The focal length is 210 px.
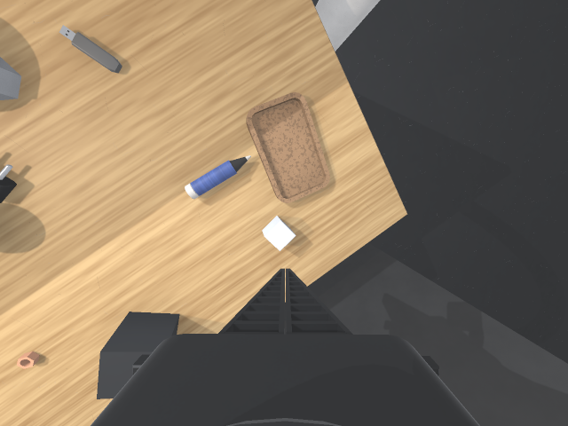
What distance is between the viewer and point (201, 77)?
0.241m

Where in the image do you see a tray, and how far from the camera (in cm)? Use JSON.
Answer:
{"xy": [288, 146], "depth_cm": 27.7}

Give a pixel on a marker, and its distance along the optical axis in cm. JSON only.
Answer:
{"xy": [215, 177], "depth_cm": 25.1}

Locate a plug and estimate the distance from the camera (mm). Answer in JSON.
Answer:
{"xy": [91, 50], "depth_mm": 208}

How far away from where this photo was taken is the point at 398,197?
334 millimetres

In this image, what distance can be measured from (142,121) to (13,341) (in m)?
0.319

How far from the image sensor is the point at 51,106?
0.219 m

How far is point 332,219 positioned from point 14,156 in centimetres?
37.7

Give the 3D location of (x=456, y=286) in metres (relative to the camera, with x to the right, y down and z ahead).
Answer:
(1.339, 0.568, 1.627)

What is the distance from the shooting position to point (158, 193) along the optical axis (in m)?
0.259

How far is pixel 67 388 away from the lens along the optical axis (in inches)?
11.43

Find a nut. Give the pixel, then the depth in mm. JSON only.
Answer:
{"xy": [27, 359], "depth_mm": 270}

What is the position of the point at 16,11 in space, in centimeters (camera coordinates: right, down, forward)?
(-25.2, -19.0, 19.8)

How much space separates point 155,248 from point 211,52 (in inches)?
9.65

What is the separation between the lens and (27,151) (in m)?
0.223

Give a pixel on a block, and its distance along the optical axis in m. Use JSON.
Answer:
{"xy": [278, 233], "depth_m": 0.273}

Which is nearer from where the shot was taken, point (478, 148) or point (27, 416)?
point (27, 416)

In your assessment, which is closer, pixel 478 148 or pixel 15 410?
pixel 15 410

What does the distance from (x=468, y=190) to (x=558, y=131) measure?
0.811 m

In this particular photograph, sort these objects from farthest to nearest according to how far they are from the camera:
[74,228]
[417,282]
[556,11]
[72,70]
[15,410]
[556,11]
[417,282]
[15,410]
[74,228]
[72,70]

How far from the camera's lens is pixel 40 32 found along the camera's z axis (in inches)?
8.05

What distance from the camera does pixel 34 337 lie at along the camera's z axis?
26.6cm
